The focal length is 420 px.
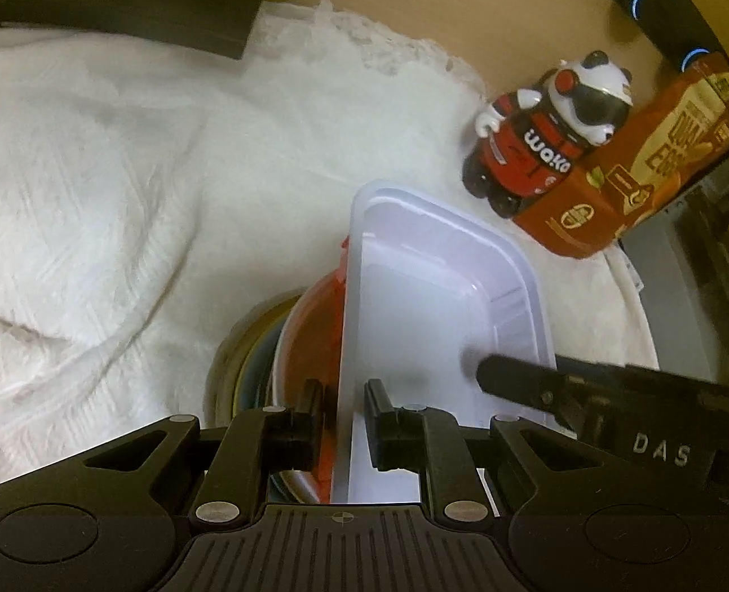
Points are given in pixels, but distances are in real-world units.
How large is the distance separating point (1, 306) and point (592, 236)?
0.624 m

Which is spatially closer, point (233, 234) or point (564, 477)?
point (564, 477)

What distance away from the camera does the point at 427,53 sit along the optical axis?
40.8 centimetres

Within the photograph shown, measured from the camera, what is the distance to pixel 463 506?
2.45 inches

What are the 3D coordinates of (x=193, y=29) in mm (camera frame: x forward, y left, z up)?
(265, 132, 211)

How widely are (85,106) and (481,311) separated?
0.315m

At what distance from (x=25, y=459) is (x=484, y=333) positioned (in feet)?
0.935

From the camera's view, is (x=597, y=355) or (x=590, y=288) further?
(x=590, y=288)

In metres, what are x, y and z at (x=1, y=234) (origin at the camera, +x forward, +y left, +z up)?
(0.204, 0.243, 0.041)

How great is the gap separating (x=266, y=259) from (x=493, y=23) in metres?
0.365

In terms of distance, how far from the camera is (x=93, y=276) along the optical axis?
23.5 centimetres

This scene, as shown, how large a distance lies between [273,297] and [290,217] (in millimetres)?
81

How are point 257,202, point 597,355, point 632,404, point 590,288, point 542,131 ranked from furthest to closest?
point 590,288, point 597,355, point 542,131, point 257,202, point 632,404

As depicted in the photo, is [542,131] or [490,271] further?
[542,131]

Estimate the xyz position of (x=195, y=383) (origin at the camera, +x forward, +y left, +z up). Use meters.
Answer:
(0.259, 0.110, -0.059)

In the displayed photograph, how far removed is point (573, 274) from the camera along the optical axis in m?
0.551

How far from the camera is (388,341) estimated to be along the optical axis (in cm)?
20.3

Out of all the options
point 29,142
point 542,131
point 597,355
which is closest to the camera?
point 29,142

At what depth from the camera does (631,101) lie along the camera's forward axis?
33.9 centimetres

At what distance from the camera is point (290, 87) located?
366 millimetres

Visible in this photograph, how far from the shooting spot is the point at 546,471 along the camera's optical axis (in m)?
0.069

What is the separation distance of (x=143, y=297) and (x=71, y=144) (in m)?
0.128

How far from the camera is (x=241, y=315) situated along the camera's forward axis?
11.71 inches
